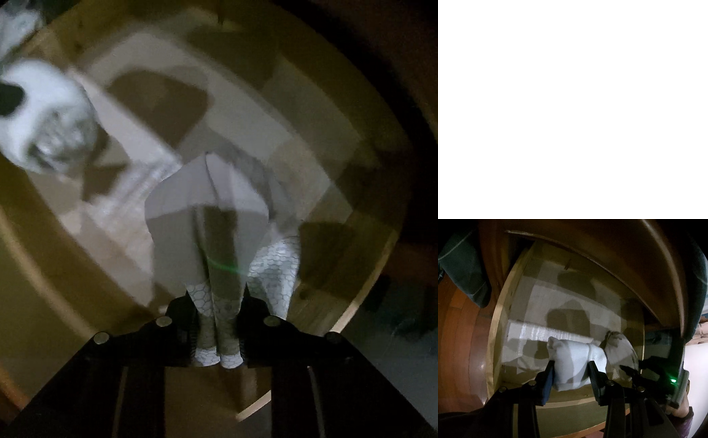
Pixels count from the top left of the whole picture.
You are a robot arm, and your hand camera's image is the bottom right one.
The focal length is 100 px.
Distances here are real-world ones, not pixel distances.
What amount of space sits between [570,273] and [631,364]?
0.841 feet

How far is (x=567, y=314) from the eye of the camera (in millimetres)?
212

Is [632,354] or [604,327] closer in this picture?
[632,354]

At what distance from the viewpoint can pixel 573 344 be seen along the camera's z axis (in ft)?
0.391

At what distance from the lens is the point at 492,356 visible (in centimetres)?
9.0

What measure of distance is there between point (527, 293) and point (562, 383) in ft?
0.546

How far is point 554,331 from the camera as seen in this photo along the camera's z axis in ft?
0.644

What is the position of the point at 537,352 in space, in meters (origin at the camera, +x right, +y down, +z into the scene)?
(-0.060, 0.032, 0.177)

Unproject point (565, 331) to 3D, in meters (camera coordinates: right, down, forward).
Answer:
(-0.012, -0.008, 0.207)

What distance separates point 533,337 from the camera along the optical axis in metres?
0.176

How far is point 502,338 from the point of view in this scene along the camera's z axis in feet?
0.444

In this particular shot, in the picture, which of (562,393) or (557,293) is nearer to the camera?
(562,393)

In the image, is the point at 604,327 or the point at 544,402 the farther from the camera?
the point at 604,327

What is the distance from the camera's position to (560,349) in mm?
112

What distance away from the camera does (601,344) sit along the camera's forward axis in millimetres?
251

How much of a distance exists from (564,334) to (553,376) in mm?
107

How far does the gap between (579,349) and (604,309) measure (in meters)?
0.190
